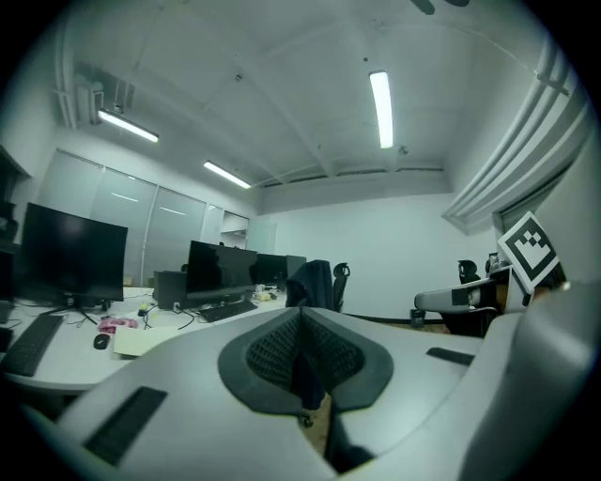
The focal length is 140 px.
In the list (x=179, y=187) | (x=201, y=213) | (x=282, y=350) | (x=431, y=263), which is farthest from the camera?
(x=201, y=213)

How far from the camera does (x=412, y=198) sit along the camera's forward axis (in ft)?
9.228

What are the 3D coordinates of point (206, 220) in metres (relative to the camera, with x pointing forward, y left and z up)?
(3.280, 2.401, 0.443)

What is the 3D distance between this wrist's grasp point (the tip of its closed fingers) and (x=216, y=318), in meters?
0.926

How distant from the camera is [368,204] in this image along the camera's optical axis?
3.291m

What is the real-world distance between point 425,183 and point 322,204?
2749mm

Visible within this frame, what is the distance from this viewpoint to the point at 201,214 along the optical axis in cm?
316.7

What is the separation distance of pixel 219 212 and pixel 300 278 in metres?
3.882

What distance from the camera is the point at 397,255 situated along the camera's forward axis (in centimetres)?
275.2

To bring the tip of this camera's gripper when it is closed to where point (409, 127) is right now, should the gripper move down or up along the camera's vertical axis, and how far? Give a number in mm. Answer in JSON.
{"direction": "up", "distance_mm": 2095}

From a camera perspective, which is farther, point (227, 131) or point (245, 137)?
point (245, 137)

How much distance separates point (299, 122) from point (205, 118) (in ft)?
6.250

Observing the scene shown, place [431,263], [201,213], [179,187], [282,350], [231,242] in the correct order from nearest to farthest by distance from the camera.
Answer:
1. [282,350]
2. [431,263]
3. [179,187]
4. [201,213]
5. [231,242]

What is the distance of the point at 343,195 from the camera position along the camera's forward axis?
366.0 cm

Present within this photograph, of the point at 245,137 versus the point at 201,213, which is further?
the point at 201,213

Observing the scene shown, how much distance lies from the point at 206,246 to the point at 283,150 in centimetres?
324.6

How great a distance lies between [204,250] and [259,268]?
0.987 meters

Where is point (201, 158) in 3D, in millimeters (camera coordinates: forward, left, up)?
(3019, 2563, 2071)

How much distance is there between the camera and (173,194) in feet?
8.271

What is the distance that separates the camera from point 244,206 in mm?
4432

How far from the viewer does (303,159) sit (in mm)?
3473

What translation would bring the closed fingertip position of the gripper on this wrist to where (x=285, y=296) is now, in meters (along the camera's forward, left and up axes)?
(1.469, 0.178, -0.629)

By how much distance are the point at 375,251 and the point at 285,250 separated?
7.699ft

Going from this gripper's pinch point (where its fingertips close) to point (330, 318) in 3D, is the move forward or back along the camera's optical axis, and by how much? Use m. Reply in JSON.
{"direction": "back", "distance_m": 0.024}

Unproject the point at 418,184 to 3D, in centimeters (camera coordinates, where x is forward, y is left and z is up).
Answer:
(279.3, -290.1, 129.8)

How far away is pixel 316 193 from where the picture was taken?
4.056 metres

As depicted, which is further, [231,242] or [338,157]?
[231,242]
